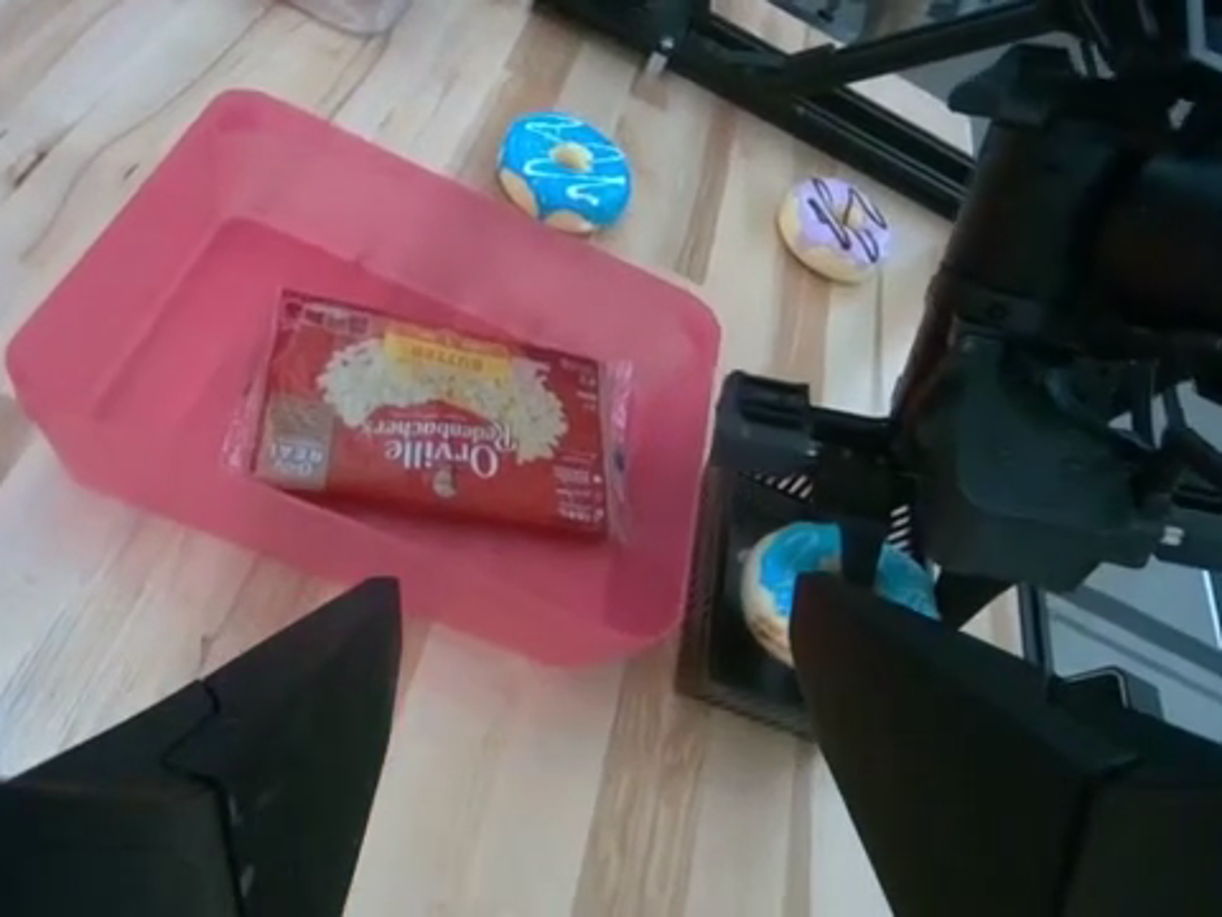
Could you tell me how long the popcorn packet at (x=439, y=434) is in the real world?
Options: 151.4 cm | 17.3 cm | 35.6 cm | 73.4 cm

17.3 cm

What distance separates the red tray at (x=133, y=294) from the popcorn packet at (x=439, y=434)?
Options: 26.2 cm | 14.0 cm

14.0 cm

